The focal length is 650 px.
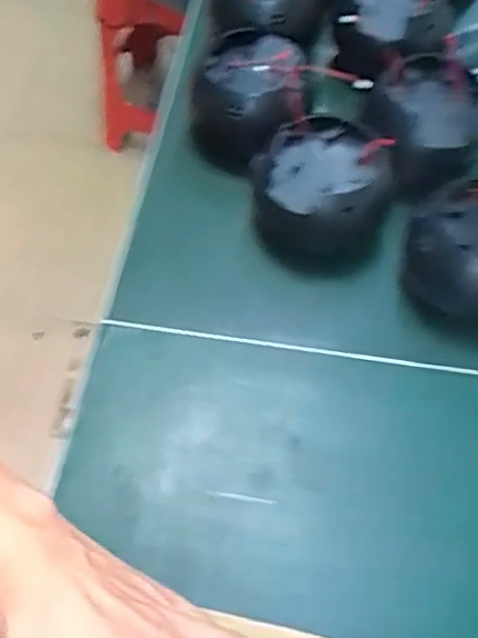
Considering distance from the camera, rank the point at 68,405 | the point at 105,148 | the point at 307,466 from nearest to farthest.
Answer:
the point at 307,466 < the point at 68,405 < the point at 105,148

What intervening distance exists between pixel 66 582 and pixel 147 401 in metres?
0.275

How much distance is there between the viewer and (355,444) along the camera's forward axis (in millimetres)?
545

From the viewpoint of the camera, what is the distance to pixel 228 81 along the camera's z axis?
2.087ft

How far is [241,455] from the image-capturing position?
545 mm

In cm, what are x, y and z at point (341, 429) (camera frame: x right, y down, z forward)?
(8.8, 9.4, 55.3)

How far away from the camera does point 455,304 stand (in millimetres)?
570

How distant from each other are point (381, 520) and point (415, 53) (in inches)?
17.53

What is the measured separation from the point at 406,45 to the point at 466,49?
97 mm

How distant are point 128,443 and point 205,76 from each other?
363 millimetres

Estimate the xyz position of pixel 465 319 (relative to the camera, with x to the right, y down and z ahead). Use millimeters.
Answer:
(203, 0, 578)

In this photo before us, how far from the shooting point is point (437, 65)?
2.110 feet

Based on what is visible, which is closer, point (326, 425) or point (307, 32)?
point (326, 425)

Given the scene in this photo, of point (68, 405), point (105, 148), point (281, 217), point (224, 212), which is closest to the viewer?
point (281, 217)

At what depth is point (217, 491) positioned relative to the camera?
527mm

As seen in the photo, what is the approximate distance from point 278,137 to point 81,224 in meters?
1.561

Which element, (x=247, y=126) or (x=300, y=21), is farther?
(x=300, y=21)

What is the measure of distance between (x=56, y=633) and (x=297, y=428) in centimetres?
29.1

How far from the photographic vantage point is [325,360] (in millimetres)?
586

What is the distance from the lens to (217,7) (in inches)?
30.10

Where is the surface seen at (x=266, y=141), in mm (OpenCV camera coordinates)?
(27, -174, 635)

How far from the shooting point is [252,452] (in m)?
0.546

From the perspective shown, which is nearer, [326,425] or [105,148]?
[326,425]
